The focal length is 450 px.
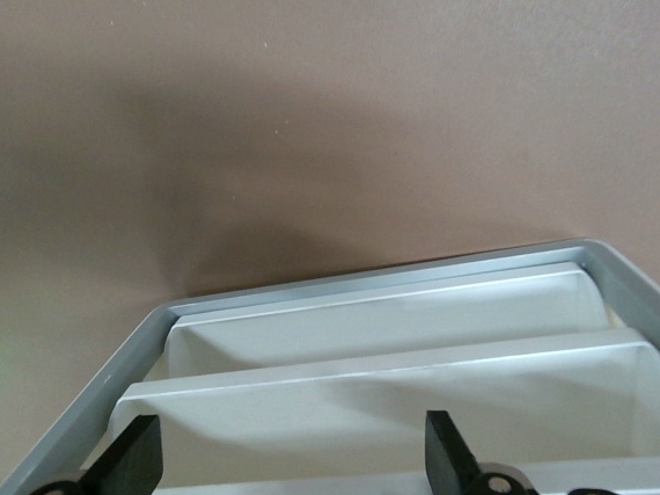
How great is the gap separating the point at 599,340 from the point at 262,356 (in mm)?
183

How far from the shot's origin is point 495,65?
22.7 cm

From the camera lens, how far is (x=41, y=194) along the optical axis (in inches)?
11.53

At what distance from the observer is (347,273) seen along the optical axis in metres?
0.288

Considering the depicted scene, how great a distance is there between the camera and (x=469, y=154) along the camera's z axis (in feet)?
0.811

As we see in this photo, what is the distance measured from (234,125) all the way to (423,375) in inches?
6.66

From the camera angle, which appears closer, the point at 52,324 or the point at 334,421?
the point at 334,421

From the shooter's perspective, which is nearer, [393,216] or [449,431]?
[449,431]

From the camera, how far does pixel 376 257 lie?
0.281 metres

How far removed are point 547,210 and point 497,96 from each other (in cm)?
7.1

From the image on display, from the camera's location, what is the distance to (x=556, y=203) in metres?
0.252

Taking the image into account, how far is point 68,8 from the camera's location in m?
0.241

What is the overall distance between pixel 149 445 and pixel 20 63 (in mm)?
241

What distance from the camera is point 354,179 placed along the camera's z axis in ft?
0.859

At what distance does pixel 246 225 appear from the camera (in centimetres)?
28.3

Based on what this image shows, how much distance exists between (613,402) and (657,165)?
0.428 feet

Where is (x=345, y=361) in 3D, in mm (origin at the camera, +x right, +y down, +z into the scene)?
(7, 53, 211)

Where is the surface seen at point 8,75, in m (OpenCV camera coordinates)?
(-0.190, -0.101, 0.262)

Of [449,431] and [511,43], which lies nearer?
[449,431]

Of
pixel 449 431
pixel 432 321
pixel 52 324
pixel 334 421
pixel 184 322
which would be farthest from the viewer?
pixel 52 324

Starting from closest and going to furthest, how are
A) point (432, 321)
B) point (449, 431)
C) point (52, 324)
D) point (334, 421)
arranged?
1. point (449, 431)
2. point (334, 421)
3. point (432, 321)
4. point (52, 324)

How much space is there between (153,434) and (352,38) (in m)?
0.201

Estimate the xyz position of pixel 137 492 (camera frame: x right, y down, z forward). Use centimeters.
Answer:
(-5.7, 7.2, 12.9)
